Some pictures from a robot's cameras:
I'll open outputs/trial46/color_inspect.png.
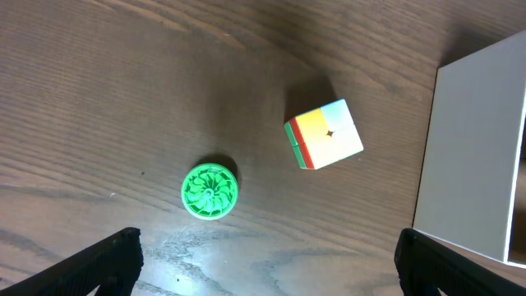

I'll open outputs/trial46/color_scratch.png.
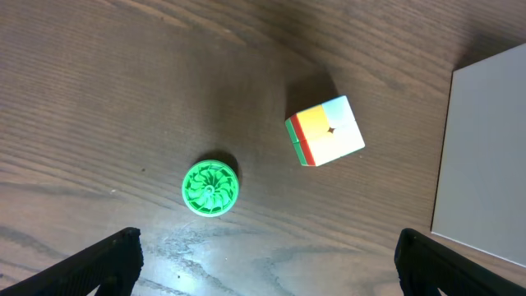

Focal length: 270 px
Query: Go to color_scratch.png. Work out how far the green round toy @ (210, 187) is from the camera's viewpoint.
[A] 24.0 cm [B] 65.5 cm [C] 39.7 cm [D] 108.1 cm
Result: A
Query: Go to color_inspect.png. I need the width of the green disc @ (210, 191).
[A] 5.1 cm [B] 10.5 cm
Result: A
